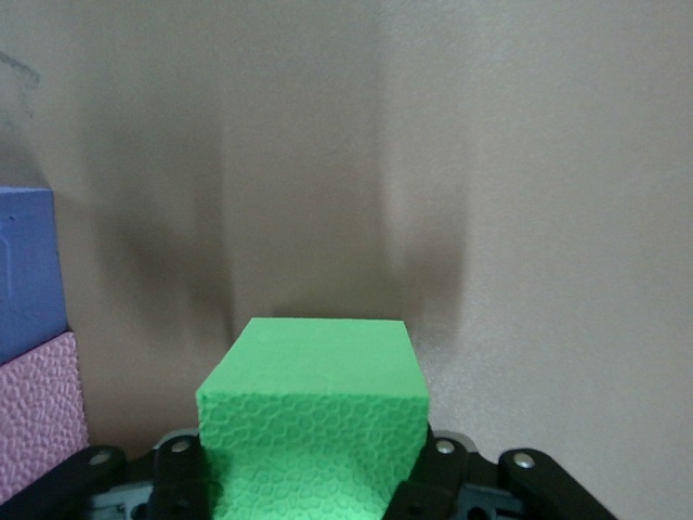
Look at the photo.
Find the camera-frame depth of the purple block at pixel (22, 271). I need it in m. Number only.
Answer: 0.152
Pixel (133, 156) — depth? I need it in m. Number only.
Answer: 0.159
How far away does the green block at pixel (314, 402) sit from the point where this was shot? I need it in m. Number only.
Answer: 0.107
